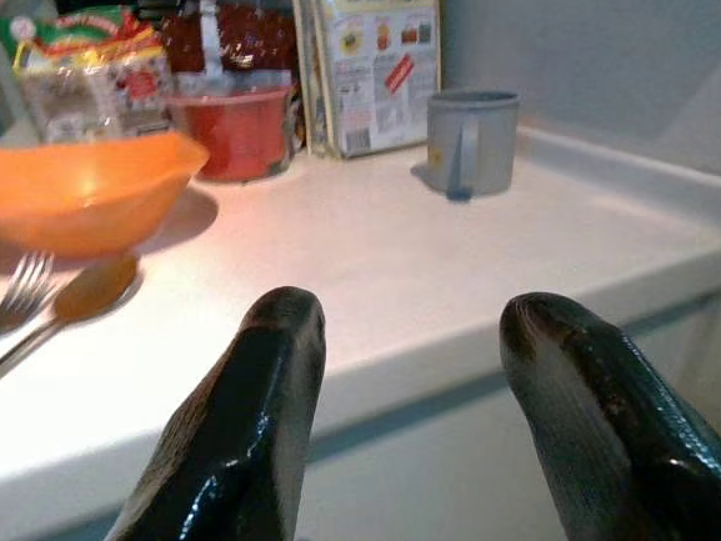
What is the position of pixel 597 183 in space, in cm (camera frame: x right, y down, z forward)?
(20.3, -7.5, 42.3)

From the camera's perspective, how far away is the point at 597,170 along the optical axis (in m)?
0.423

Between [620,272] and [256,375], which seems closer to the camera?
[256,375]

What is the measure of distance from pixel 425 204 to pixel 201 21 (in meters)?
0.320

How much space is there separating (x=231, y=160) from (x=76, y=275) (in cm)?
20.3

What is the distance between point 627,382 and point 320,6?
510 mm

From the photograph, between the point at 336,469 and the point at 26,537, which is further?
the point at 336,469

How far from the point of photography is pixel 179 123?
498 millimetres

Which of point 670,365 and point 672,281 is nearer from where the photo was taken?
point 672,281

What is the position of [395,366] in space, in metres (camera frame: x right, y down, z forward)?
(0.017, 0.046, 0.241)

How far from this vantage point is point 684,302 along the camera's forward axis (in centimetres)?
33.7

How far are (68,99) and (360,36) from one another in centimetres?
29.6

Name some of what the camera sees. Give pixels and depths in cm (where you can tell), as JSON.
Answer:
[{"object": "mug", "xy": [472, 138], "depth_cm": 40.5}, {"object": "bowl", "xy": [81, 189]}]

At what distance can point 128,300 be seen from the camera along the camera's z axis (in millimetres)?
301

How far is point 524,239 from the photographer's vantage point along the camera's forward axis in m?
0.349

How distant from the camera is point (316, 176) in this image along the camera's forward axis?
509 mm

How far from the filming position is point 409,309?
27.4 cm

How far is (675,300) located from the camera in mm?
316
